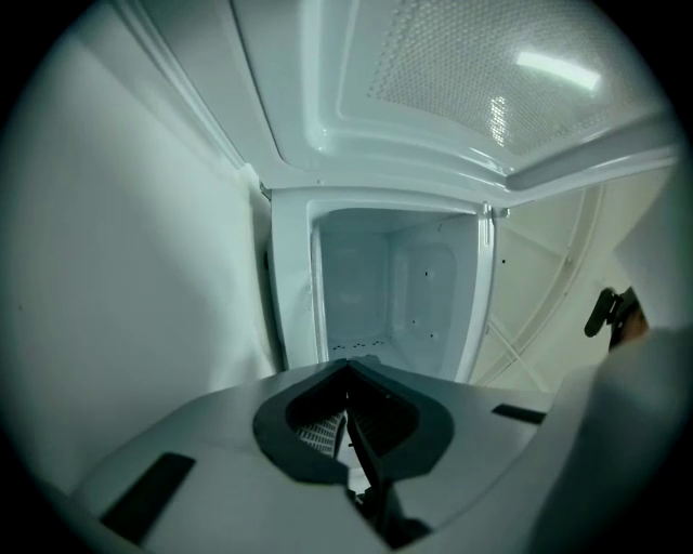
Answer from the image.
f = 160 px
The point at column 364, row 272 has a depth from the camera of 39.6 cm.
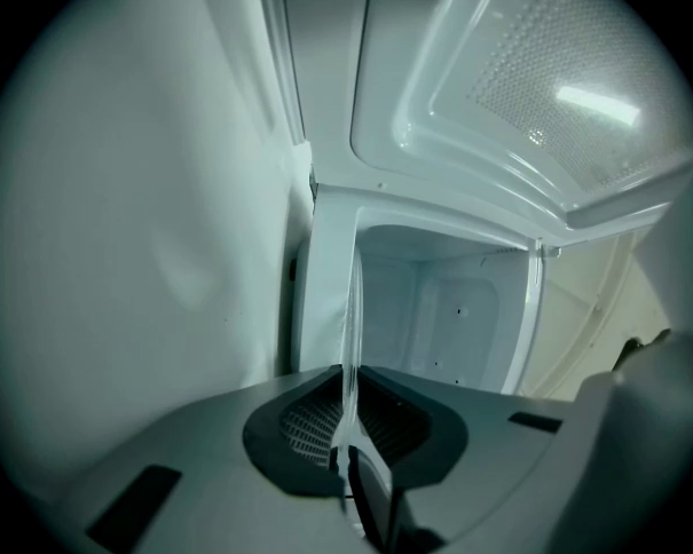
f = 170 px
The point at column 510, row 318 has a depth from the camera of 13.3 cm.
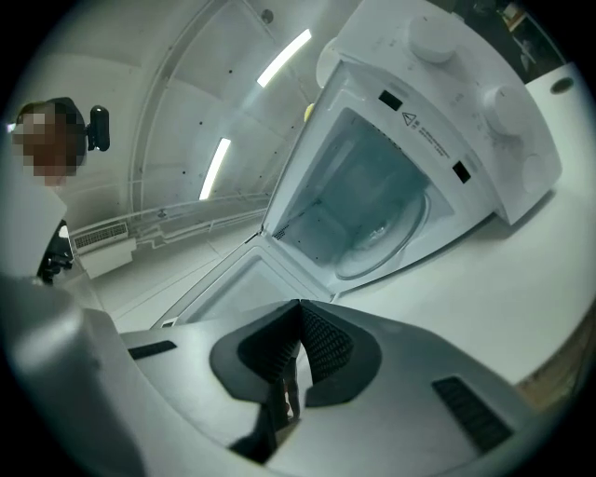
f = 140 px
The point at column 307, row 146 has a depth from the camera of 16.5 cm.
